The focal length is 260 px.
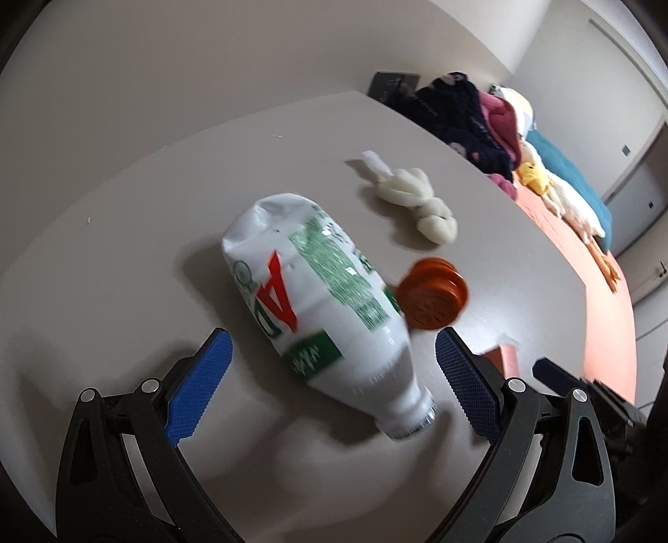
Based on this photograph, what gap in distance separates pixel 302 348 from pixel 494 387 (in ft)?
0.257

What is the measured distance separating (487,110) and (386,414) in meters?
0.544

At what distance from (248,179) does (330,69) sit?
22.5cm

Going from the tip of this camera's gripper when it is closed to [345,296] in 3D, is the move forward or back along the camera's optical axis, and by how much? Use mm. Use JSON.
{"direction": "back", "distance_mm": 20}

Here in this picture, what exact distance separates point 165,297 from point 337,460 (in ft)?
0.434

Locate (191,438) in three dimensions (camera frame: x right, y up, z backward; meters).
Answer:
(-0.073, -0.087, -0.093)

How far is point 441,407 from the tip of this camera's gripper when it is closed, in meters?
0.085

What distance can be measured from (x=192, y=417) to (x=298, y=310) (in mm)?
64

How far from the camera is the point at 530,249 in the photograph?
0.246m

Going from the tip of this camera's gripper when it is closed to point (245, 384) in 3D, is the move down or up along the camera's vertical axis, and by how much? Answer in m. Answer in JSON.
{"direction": "down", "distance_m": 0.026}

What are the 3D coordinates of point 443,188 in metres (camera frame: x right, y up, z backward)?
(0.117, 0.084, -0.251)

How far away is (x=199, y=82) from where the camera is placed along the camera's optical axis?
16.7cm

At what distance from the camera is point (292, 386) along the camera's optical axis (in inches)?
4.83

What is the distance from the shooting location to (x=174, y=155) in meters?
0.187

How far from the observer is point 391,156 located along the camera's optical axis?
0.844 feet

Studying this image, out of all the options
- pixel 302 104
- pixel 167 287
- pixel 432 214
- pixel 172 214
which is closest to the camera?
pixel 167 287

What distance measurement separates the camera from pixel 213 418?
10.3 cm

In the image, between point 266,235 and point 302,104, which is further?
point 302,104

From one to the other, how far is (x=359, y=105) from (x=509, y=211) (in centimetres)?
25.5

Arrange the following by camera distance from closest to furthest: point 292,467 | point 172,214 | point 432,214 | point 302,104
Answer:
point 292,467 < point 172,214 < point 432,214 < point 302,104

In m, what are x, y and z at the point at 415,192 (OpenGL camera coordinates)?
(0.064, 0.058, -0.192)

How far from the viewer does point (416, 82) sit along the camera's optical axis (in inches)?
17.39

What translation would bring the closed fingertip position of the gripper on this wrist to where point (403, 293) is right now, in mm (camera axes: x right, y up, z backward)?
(39, 19, -12)

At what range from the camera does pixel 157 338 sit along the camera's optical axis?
115mm

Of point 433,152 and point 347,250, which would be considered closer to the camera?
point 347,250

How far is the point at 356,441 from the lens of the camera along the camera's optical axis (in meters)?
0.114

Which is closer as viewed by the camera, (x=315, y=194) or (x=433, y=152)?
(x=315, y=194)
